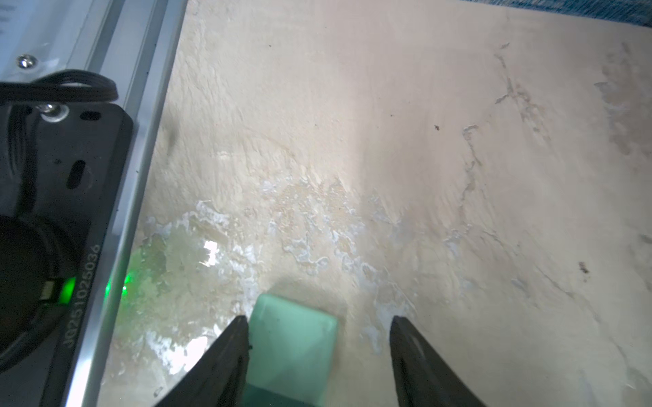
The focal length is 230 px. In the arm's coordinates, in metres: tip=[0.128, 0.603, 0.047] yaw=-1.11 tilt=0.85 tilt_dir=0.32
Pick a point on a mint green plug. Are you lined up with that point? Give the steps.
Mint green plug: at (293, 349)
Going straight down, the gripper lands at: (320, 329)
Gap right in the picture ~ -0.012 m
Gap up in the picture ~ -0.008 m
Picture right, in the arm's axes = (cos(yaw), sin(yaw)) = (cos(-1.11), sin(-1.11)) = (0.445, -0.896)
Picture up, in the arm's axes = (-sin(yaw), cos(yaw)) = (0.896, 0.445)
Move = gap right * picture right + gap up * picture up = -0.012 * (0.445, -0.896) + (-0.008) * (0.896, 0.445) = (-0.013, 0.007) m
Target = tip + move = (0.128, 0.603) + (-0.013, 0.007) = (0.115, 0.610) m
Length of the move = sqrt((-0.013)**2 + 0.007**2) = 0.015 m
Lined up (within 0.02 m)? 0.015 < 0.02, so yes
